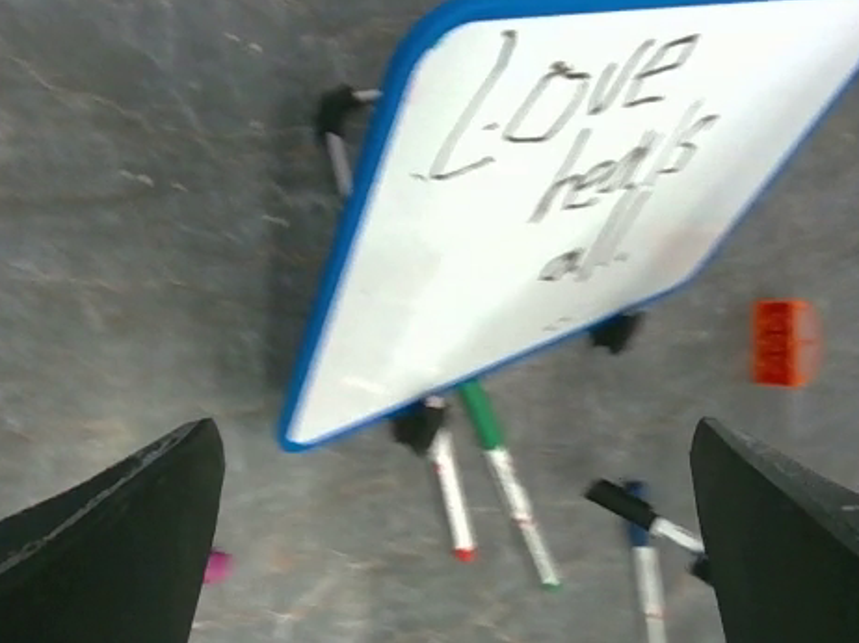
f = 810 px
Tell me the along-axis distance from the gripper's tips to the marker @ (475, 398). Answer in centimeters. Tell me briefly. The marker @ (475, 398) lies ahead of the gripper tips, along the gripper axis, by 16.5 cm.
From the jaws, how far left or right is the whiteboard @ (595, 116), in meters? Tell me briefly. Measured left/right from the fingertips, the whiteboard @ (595, 116) sits 0.046 m to the right.
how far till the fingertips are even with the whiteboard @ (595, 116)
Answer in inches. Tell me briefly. To be level with the whiteboard @ (595, 116), the gripper must still advance 6.0 in.
